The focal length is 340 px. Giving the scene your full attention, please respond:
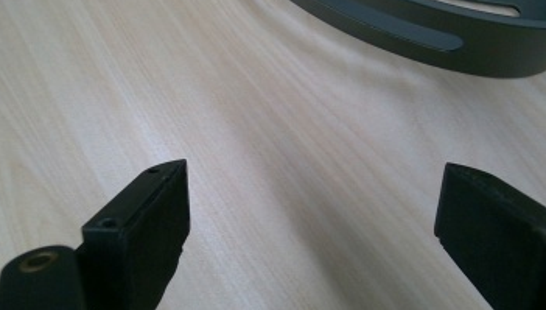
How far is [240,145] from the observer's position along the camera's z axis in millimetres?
164

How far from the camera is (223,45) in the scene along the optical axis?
175mm

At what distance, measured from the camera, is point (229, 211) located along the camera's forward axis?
0.526 ft

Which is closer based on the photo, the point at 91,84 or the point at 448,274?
the point at 448,274

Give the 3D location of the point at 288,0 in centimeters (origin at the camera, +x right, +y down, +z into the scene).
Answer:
(0.8, -7.9, 17.2)

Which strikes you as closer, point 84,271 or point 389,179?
point 84,271

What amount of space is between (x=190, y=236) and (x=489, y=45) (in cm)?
15.0

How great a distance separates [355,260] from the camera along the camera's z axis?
0.146 metres

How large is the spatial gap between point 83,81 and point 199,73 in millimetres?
68

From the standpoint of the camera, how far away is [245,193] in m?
0.160

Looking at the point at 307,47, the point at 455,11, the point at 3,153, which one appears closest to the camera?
the point at 455,11

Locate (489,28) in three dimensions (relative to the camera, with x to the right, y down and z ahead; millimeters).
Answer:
(76, -44, 116)

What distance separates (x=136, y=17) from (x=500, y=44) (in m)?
0.176

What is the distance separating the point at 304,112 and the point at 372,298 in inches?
3.44

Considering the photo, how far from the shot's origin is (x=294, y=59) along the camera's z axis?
0.166 m

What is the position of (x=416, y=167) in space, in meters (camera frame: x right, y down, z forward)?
(0.063, 0.005, 0.147)

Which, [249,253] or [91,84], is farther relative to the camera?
[91,84]

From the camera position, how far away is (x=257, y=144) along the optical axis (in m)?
0.163

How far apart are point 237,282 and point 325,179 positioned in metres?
0.062

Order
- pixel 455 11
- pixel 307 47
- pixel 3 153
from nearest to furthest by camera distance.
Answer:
pixel 455 11 → pixel 307 47 → pixel 3 153

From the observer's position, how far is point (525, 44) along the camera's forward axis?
12.0 centimetres

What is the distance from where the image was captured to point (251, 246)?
0.156 m

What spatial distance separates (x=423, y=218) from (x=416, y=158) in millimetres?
26
